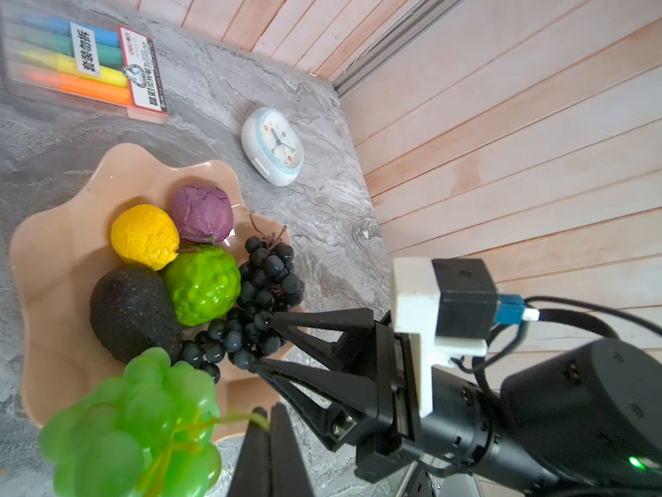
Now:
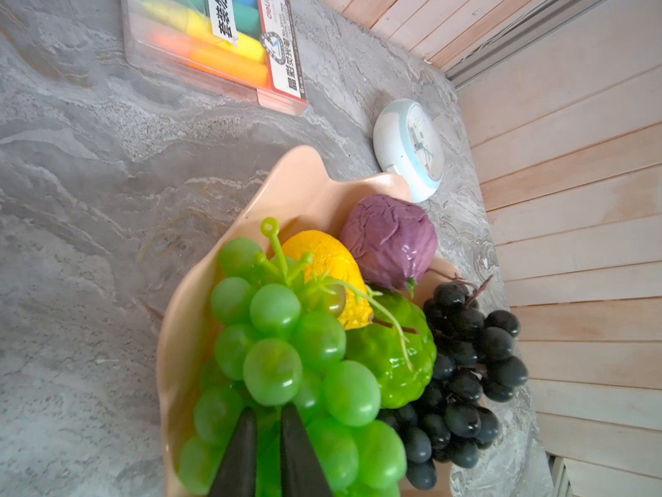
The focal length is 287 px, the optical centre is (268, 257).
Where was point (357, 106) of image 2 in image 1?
[227, 114]
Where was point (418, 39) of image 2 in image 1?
[297, 57]
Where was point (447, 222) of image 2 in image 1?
[323, 202]
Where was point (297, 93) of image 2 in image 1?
[158, 107]
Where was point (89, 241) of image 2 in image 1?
out of view
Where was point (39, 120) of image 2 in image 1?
out of view
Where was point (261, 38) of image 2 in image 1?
[123, 69]
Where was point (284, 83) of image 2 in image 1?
[145, 101]
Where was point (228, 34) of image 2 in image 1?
[91, 69]
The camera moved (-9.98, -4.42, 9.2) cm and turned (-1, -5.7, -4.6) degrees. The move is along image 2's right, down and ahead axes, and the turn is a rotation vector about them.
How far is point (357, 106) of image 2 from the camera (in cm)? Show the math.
In image 1: (227, 114)
Lens distortion: small, but non-square pixels can throw off triangulation
Depth ≈ 31.6 cm
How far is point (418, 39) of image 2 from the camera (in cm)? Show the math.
In image 1: (297, 57)
Lens distortion: small, but non-square pixels can throw off triangulation
Depth ≈ 46.4 cm
